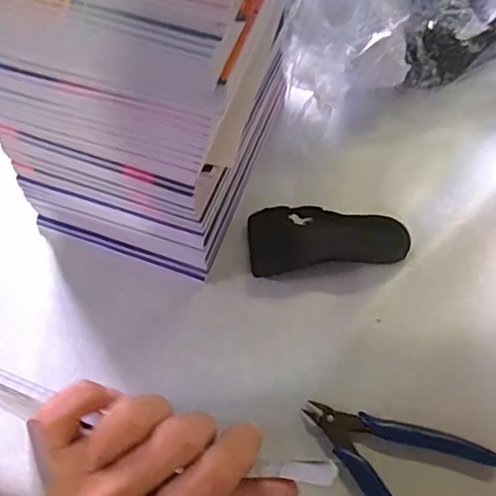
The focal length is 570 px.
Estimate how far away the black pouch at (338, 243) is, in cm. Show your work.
Edges: (247, 245), (406, 228)
Physical size ≈ 12.5 cm
Size in the image = √((406 − 247)² + (245 − 228)²) = 160 px
Distance = focal length × physical size / size in the image = 570 × 12.5 / 160 = 44.5 cm
